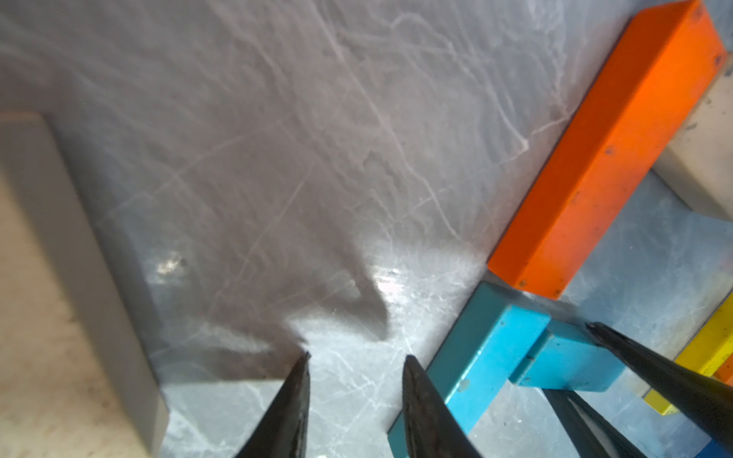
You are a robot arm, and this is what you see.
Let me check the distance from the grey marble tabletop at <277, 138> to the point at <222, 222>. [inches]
1.0 in
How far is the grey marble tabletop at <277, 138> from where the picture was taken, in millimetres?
64 mm
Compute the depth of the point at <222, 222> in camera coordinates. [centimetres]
6.8 cm
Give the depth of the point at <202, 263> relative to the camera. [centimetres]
7.0 cm
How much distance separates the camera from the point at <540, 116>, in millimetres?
84 mm
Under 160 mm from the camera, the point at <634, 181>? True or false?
True
